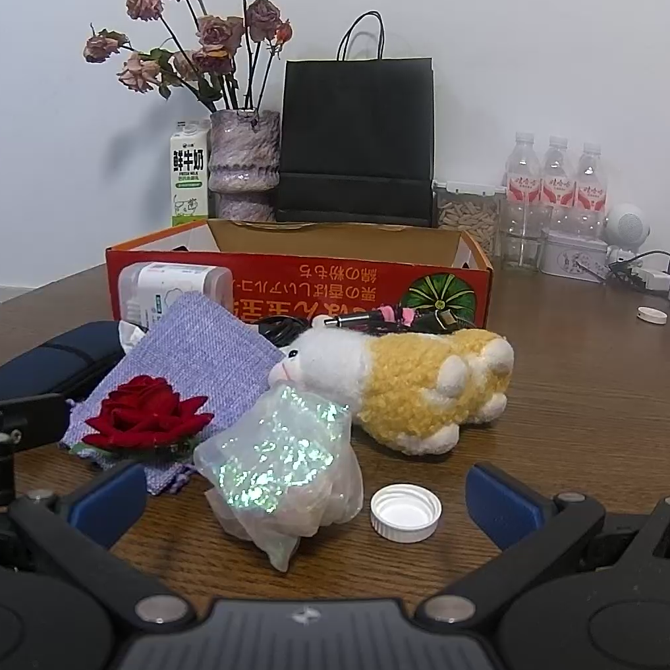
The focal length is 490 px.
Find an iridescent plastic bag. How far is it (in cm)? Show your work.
Location: (282, 472)
Opposite edges: (244, 415), (329, 524)
Size in the image = √((329 − 244)² + (524 − 415)²) = 138 px
Physical size ≈ 5.0 cm
Distance = focal length × physical size / size in the image = 490 × 5.0 / 138 = 17.8 cm
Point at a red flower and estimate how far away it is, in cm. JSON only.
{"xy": [143, 413], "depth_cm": 22.4}
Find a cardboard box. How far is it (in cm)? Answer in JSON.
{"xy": [294, 270], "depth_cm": 38.0}
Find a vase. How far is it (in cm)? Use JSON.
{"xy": [242, 163], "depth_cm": 80.0}
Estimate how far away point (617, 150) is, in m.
0.700
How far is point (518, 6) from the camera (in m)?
0.661
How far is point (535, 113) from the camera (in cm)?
72.9
